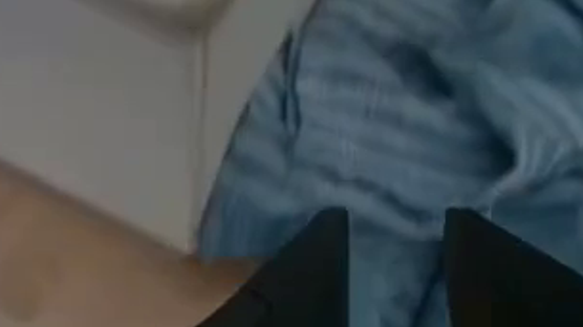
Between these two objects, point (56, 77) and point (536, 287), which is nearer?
point (536, 287)

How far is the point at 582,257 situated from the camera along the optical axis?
0.31 meters

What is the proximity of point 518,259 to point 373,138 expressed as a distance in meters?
0.19

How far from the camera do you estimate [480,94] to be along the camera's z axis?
10.99 inches

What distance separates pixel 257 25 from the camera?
231 millimetres

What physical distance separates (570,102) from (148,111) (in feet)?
0.65

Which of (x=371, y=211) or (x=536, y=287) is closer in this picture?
(x=536, y=287)

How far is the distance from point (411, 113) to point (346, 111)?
1.17 inches

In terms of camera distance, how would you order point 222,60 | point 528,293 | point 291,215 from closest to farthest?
1. point 528,293
2. point 222,60
3. point 291,215

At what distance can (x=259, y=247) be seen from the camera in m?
0.29

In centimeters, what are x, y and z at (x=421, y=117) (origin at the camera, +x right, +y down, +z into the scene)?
(5.9, -2.1, 27.8)

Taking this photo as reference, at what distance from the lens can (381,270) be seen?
10.86 inches

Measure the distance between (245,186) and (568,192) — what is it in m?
0.16

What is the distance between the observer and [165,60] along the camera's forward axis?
18.6cm

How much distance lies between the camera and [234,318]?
0.07 meters

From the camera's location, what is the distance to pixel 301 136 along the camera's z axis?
10.29 inches

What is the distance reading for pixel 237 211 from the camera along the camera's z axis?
26.8cm

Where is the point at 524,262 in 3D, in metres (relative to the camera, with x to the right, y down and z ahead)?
(0.031, 0.013, 0.082)

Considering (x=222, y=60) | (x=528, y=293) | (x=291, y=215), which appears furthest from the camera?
(x=291, y=215)

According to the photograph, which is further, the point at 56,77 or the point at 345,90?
the point at 345,90

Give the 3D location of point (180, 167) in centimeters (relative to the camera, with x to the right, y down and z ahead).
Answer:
(-4.0, 0.1, 23.4)

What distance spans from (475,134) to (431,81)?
1.34 inches

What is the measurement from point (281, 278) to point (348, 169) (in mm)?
185
